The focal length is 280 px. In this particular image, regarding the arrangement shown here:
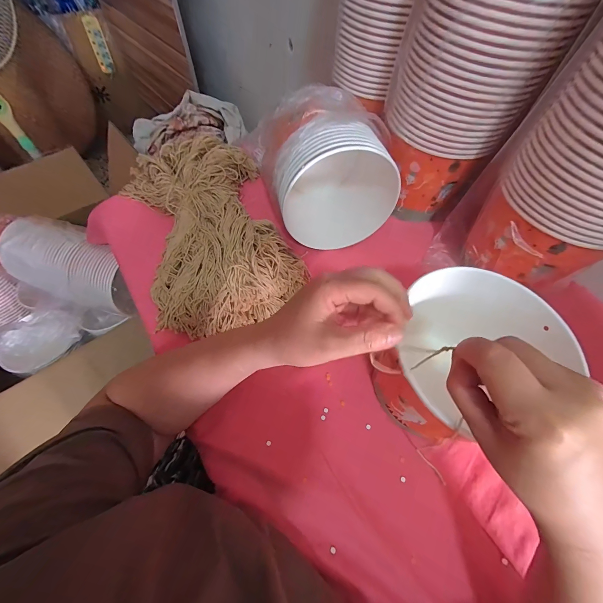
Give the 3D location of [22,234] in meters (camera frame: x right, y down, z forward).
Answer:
(-0.615, -0.147, 0.619)

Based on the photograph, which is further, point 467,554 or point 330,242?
point 330,242

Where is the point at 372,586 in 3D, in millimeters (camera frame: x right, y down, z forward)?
(67, 267, 263)

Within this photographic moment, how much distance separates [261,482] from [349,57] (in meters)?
0.60

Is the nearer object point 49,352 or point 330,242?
point 330,242

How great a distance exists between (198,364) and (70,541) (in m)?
0.13

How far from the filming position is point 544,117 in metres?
0.29

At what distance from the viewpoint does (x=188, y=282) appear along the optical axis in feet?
1.25

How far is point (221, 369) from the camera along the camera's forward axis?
25.2 cm

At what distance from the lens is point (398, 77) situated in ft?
1.24

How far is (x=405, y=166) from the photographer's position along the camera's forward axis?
42.3cm

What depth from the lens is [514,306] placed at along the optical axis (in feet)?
0.93

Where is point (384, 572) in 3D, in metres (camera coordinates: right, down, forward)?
(0.079, 0.259, 0.268)

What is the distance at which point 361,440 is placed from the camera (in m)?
0.33

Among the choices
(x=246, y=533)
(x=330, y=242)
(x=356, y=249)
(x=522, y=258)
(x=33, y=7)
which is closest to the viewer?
(x=246, y=533)

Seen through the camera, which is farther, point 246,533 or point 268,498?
point 268,498

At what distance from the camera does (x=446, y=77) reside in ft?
1.04

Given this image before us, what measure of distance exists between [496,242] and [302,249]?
269 mm

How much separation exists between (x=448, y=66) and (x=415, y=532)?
1.620 feet

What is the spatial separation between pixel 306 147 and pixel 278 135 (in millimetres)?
82

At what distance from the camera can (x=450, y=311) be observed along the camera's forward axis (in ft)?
1.04

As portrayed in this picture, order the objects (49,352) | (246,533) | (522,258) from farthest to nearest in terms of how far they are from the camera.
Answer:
(49,352)
(522,258)
(246,533)

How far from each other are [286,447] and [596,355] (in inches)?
20.25
